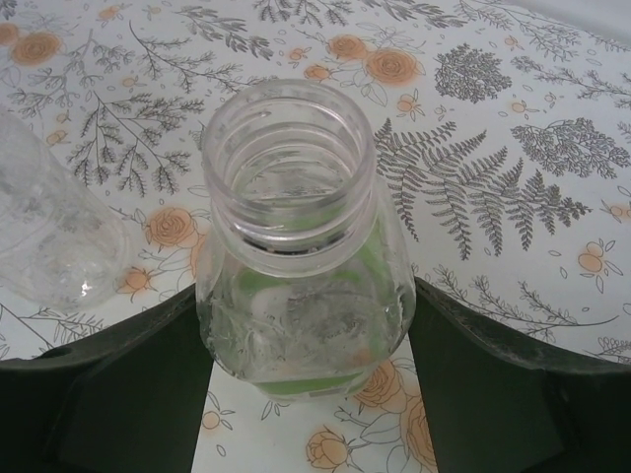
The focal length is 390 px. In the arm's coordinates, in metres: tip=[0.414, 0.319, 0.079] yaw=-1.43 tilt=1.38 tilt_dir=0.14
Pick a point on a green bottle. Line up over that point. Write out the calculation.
Green bottle: pixel (307, 297)
Going straight down, the gripper lands at: (317, 332)
Gap right in the image ≈ 0.001 m
Gap up in the image ≈ -0.024 m (as if seen from straight overhead; perspective puts the point's pixel above the landing spot)
Image right, in the arm's axes = (cos(yaw), sin(yaw)) = (cos(-1.43), sin(-1.43)) = (0.140, -0.990)
Image up, in the arm's axes = (-sin(yaw), cos(yaw)) = (0.990, 0.140)
Move = gap right × image right + gap up × image up = 0.001 × (0.140, -0.990) + (-0.024) × (0.990, 0.140) = (-0.024, -0.004) m
Goal = tip + move = (0.414, 0.319) + (-0.024, -0.004) = (0.390, 0.315) m
Length of the move = √((-0.024)² + (-0.004)²) = 0.024 m
Lined up before the move (within 0.02 m)? 0.024 ≥ 0.02, so no
